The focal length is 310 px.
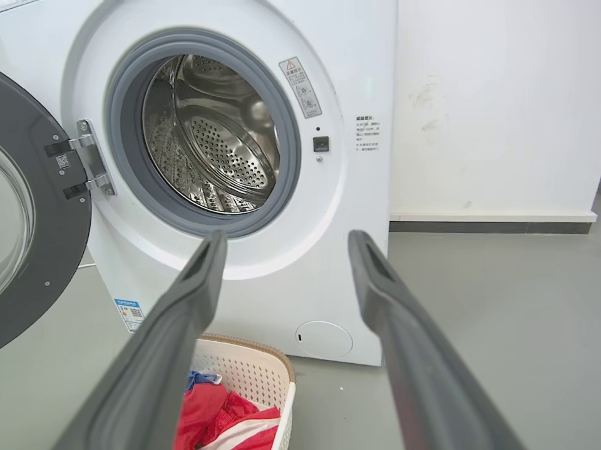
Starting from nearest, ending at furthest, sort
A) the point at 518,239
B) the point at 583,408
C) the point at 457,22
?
1. the point at 583,408
2. the point at 457,22
3. the point at 518,239

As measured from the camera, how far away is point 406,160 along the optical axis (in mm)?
1026

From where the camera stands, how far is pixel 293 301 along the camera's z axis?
591 mm

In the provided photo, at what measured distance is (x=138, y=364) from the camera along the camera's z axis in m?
0.06

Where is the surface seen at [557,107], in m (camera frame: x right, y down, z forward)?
(0.721, -0.330, 0.875)

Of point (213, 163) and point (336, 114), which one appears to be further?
point (213, 163)

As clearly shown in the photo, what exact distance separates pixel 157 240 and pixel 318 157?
14.71 inches

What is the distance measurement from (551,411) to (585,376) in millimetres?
126

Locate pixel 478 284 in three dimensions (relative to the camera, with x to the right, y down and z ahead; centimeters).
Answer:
(49.1, 16.3, 87.5)

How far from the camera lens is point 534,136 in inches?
36.23

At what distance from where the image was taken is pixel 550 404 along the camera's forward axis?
1.887 feet

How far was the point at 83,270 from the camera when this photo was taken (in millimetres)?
1102

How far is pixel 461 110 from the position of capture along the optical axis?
92.5 centimetres

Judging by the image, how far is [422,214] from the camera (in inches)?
43.30

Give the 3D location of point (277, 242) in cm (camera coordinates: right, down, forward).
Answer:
(-4.2, 3.1, 55.2)

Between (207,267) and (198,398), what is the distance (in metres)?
0.52

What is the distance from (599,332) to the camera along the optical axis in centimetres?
69.7

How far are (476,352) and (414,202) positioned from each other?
539 mm

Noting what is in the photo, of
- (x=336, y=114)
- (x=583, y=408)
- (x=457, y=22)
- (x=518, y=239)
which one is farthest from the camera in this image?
(x=518, y=239)

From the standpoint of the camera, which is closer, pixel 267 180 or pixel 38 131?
pixel 38 131

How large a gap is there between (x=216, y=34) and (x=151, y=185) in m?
0.31

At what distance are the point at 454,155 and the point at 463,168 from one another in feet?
0.17

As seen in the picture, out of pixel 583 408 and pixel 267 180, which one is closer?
pixel 583 408
